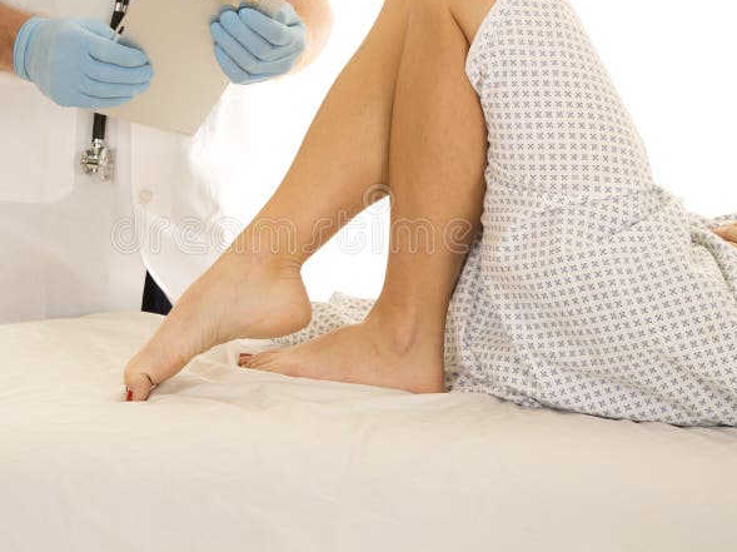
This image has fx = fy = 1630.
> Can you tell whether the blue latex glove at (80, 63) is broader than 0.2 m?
No.
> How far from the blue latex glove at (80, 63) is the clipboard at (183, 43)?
0.14 m.
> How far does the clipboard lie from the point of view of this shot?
2.14 m.
